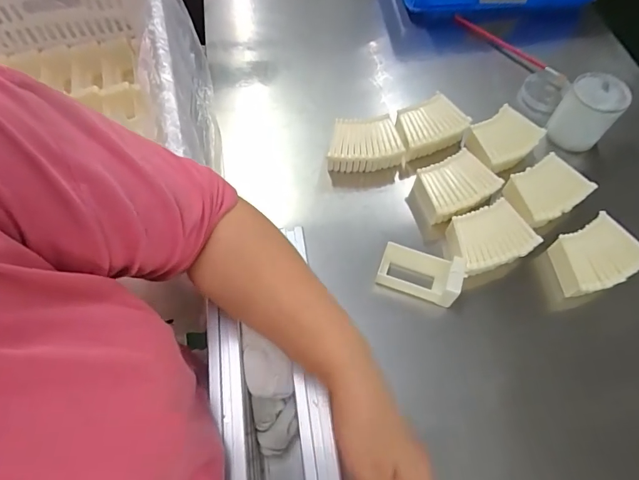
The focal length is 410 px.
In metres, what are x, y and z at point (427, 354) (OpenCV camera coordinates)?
(0.136, 0.144, 0.518)

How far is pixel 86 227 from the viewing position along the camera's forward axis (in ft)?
0.698

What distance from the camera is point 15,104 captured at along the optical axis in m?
0.185

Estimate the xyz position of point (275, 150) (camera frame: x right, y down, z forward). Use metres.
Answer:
(-0.071, -0.145, 0.665)

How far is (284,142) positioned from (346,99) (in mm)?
646

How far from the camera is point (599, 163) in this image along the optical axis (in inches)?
72.35

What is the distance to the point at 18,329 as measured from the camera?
17.5cm

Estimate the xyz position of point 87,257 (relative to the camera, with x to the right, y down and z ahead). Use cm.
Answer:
(-12.6, 1.0, 22.2)

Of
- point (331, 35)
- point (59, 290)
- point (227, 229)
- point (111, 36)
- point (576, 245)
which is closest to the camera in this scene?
point (59, 290)

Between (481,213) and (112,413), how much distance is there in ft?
1.644

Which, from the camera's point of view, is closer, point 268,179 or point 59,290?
point 59,290

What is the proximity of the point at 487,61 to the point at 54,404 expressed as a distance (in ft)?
3.057

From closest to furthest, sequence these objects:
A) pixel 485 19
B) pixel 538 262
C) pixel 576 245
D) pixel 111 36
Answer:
pixel 576 245 → pixel 538 262 → pixel 111 36 → pixel 485 19

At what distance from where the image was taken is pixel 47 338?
0.186 meters

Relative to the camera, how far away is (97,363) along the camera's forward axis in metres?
0.201

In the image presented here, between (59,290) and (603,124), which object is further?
(603,124)

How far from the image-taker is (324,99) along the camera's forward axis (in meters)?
1.245

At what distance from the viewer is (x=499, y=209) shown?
0.561 meters

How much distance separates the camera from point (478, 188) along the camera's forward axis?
585 millimetres

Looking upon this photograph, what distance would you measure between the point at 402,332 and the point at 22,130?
0.456m

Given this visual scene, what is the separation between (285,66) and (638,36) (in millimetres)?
1329

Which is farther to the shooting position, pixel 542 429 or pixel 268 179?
pixel 268 179

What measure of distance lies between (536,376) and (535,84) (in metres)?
0.516
